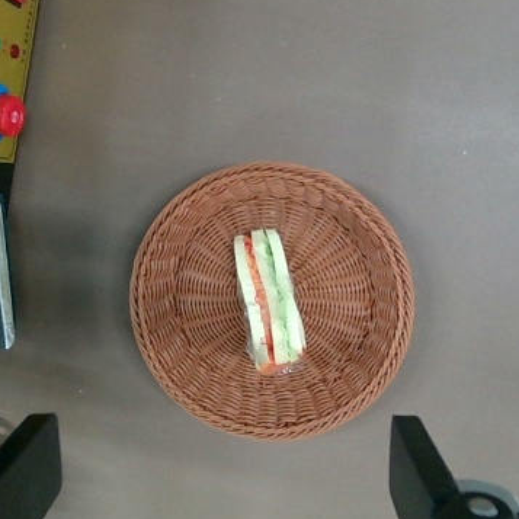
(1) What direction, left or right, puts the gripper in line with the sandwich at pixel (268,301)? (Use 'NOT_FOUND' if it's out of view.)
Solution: right
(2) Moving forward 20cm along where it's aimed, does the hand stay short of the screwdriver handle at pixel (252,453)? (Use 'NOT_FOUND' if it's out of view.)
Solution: NOT_FOUND
